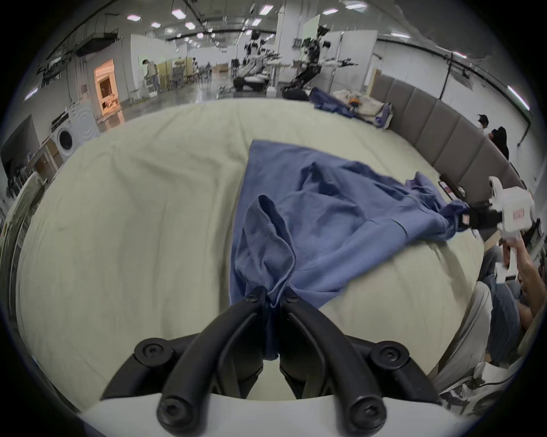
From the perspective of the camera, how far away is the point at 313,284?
15.4cm

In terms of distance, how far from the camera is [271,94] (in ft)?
8.673

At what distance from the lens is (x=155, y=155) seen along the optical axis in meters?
0.303

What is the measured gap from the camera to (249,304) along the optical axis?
0.266 feet

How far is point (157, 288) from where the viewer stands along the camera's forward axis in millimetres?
144

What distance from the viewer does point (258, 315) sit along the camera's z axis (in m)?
0.075

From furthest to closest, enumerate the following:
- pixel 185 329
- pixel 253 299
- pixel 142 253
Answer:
pixel 142 253 → pixel 185 329 → pixel 253 299

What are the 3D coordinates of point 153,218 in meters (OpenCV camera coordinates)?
(-0.181, -0.002, 0.200)

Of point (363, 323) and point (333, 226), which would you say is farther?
point (333, 226)

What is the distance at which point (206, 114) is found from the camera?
1.622 feet

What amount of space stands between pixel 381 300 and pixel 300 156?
0.970 feet

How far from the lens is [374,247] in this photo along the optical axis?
0.185 m

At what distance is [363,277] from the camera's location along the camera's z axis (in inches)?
7.15

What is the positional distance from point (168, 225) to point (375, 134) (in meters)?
0.832

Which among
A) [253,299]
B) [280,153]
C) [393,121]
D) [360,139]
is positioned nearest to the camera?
[253,299]

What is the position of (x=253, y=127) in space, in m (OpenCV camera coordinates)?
(-0.059, -0.267, 0.421)

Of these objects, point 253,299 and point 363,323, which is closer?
point 253,299

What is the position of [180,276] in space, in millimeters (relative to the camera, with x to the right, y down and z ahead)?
(-106, 66, 159)

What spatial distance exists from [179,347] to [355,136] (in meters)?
0.673

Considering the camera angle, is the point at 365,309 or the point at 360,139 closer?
the point at 365,309

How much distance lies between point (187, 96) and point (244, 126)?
13.479ft

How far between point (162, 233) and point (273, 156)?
242mm

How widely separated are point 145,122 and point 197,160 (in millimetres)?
525
